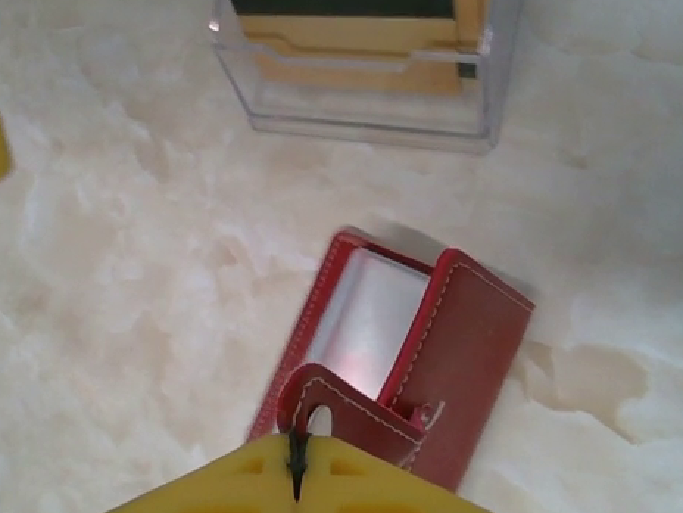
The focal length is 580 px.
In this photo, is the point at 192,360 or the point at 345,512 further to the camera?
the point at 192,360

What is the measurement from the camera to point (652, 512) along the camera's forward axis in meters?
0.194

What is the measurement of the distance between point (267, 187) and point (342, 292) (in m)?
0.062

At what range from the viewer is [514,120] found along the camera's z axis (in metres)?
0.223

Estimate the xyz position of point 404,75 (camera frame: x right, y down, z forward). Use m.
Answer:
(0.024, -0.069, 0.222)

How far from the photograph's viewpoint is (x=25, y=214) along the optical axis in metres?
0.296

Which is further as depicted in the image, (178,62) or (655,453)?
(178,62)

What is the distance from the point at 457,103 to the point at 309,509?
19.0 centimetres

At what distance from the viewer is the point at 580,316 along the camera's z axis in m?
0.208

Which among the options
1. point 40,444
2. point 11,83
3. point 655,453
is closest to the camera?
point 655,453

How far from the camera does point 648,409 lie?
0.198 m

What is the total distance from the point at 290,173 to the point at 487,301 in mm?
110

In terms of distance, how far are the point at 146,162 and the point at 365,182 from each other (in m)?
0.112

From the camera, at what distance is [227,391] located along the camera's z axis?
24.6 centimetres

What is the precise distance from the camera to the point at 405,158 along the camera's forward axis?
235 millimetres

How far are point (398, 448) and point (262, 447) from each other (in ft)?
0.190

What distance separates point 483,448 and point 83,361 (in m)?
0.187

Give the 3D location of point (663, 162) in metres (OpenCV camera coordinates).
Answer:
(0.110, -0.032, 0.206)

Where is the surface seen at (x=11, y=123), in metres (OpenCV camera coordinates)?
(-0.185, -0.075, 0.309)

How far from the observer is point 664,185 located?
20.5cm

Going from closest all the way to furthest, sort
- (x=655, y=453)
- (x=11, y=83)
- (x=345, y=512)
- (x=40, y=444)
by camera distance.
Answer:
1. (x=345, y=512)
2. (x=655, y=453)
3. (x=40, y=444)
4. (x=11, y=83)

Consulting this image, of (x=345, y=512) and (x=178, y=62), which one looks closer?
(x=345, y=512)

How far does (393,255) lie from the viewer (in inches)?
8.75
